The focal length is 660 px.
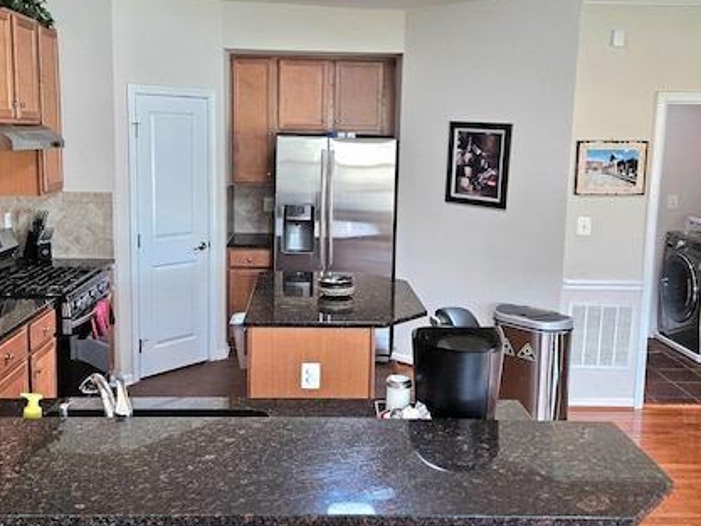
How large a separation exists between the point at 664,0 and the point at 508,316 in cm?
206

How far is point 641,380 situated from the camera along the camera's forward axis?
4.27m

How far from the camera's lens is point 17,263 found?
3.83 metres

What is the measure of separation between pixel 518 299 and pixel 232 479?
3.33m

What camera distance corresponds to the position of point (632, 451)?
1.44 m

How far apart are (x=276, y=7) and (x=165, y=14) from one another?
31.8 inches

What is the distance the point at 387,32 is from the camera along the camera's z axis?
4.67m

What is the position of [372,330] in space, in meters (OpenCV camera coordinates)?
(0.09, 0.28, 2.83)

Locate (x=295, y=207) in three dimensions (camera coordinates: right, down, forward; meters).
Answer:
(-0.39, -0.40, 4.66)

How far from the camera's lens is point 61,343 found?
323cm

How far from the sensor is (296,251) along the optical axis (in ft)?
15.5

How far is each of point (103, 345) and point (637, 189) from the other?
3248 millimetres

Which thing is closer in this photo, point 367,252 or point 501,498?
point 501,498

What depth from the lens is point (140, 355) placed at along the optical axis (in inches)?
172

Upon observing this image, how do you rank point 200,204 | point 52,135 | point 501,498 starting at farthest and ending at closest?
1. point 200,204
2. point 52,135
3. point 501,498

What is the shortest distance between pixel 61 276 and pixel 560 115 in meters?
3.01

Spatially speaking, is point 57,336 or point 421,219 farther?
point 421,219

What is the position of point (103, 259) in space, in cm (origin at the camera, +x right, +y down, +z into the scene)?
(-153, -2, 406)

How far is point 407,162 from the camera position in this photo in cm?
479

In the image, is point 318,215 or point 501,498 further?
point 318,215

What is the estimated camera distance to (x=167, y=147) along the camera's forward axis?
430 cm

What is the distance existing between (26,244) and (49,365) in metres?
1.09

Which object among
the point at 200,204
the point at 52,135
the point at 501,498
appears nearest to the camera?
the point at 501,498
